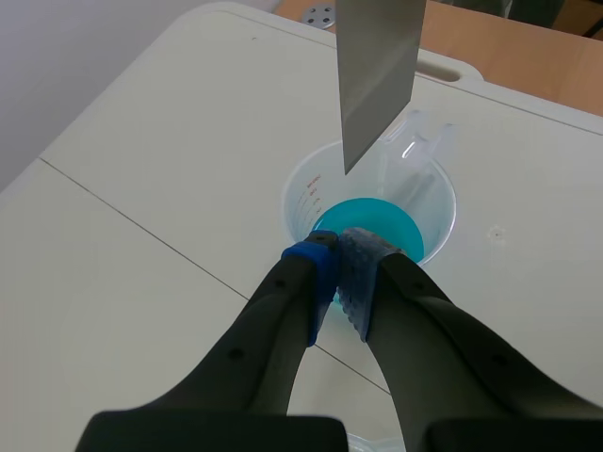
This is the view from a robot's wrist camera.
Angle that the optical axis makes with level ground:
63°
